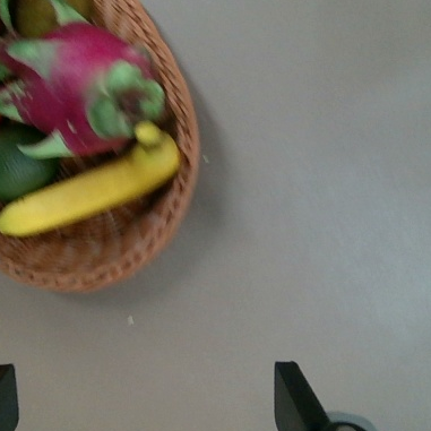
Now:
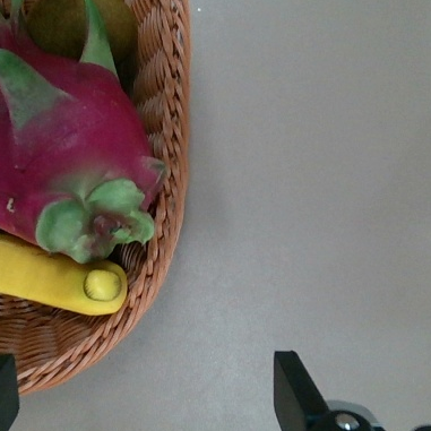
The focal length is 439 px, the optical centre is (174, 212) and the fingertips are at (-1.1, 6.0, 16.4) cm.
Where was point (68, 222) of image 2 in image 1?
[106, 111]
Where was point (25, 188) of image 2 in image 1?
[71, 109]
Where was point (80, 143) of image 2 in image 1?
[84, 62]
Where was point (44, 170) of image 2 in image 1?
[74, 90]
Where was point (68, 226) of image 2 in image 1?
[107, 114]
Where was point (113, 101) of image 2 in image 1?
[90, 31]
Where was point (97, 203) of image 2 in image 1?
[115, 90]
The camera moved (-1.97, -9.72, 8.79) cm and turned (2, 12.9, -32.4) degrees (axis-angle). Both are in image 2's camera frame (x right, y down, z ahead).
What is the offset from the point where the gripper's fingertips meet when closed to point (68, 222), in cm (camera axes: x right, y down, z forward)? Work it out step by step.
Same point in image 1: (106, 111)
Lens distortion: small
Corrected for the turn = (106, 111) rotated by (-2, -12.9, 32.4) degrees = (71, 73)
Disparity in y = 73 - 222 = -149 px
Pixels from centre = 73 - 212 = -139 px
Depth = (focal length * move down - pixels from centre * move ahead) / disparity = (439 * (-9.72) - (-139) * 8.79) / (-149) = (-4267.08 - (-1221.81)) / (-149) = -3045.27 / (-149) = 20.4 cm
Right of the camera = (x - centre x) * depth / focal length = (68 - 174) * 20.4 / 439 = -4.9 cm
Down from the camera = (y - centre y) * depth / focal length = (222 - 212) * 20.4 / 439 = 0.5 cm
From the fingertips = (right, down, depth) - fingertips = (-4.9, 0.5, 20.4) - (-1.1, 6.0, 16.4) = (-3.8, -5.5, 4.0) cm
Would closing now pinch that exact spot? no
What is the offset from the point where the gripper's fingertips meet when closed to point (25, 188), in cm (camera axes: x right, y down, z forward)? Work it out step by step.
Same point in image 1: (71, 109)
Lens distortion: small
Corrected for the turn = (71, 109) rotated by (-2, -12.9, 32.4) degrees = (40, 49)
Disparity in y = 49 - 188 = -139 px
Pixels from centre = 49 - 212 = -163 px
Depth = (focal length * move down - pixels from centre * move ahead) / disparity = (439 * (-9.72) - (-163) * 8.79) / (-139) = (-4267.08 - (-1432.77)) / (-139) = -2834.31 / (-139) = 20.4 cm
Right of the camera = (x - centre x) * depth / focal length = (25 - 174) * 20.4 / 439 = -6.9 cm
Down from the camera = (y - centre y) * depth / focal length = (188 - 212) * 20.4 / 439 = -1.1 cm
From the fingertips = (right, down, depth) - fingertips = (-6.9, -1.1, 20.4) - (-1.1, 6.0, 16.4) = (-5.8, -7.1, 4.0) cm
Would closing now pinch that exact spot? no
